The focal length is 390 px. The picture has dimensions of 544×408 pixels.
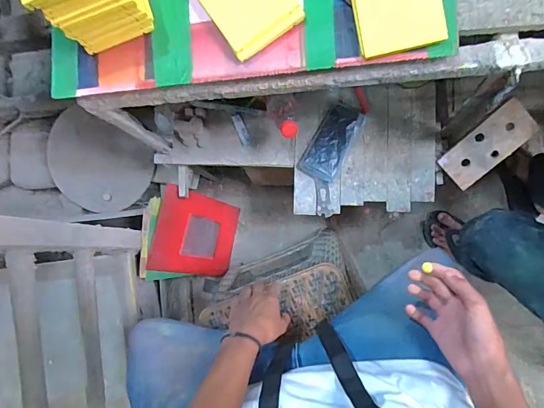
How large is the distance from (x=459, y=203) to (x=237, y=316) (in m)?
0.807

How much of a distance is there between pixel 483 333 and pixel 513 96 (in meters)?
0.571

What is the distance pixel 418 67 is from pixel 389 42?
0.063 metres

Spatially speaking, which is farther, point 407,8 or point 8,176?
point 8,176

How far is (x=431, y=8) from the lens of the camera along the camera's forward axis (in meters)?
0.529

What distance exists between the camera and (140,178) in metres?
1.207

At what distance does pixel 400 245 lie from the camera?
1104mm

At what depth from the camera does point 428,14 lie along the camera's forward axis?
530mm

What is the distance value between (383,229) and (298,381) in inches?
29.33

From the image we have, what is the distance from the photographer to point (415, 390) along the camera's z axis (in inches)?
16.51

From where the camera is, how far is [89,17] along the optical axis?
22.37 inches

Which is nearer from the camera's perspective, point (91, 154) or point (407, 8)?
point (407, 8)

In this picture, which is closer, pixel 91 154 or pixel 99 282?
pixel 99 282

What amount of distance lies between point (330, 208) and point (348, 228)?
30.8 centimetres

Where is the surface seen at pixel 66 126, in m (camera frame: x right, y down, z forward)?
(-0.606, -0.227, 1.215)

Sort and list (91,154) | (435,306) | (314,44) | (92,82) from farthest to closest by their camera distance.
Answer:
(91,154)
(92,82)
(314,44)
(435,306)

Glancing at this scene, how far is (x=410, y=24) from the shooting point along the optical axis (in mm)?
535

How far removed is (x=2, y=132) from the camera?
1277mm

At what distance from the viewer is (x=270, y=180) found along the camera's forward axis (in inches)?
45.24

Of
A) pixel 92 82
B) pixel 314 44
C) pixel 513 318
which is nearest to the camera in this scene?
pixel 314 44

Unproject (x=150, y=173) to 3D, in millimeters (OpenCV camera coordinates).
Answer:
(-357, -87, 1190)

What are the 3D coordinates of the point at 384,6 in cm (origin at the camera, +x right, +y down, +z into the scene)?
(15.3, -26.4, 53.9)

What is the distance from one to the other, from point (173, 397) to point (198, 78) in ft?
1.490
